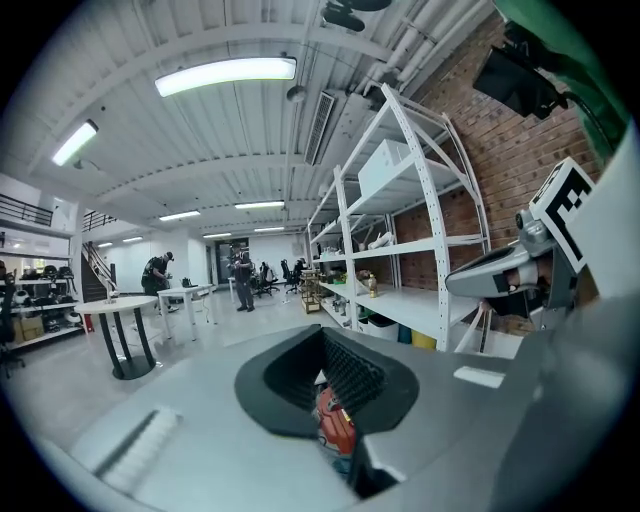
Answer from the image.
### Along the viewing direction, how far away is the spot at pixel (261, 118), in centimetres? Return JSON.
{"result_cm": 153.5}

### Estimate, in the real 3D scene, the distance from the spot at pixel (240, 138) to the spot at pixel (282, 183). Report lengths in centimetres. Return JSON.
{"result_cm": 159.1}

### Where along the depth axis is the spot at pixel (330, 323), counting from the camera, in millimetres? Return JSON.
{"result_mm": 2260}

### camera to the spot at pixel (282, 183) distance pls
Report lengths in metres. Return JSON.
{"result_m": 3.356}

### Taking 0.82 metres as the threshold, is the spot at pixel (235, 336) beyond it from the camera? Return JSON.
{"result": true}

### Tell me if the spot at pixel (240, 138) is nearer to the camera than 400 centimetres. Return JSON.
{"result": true}

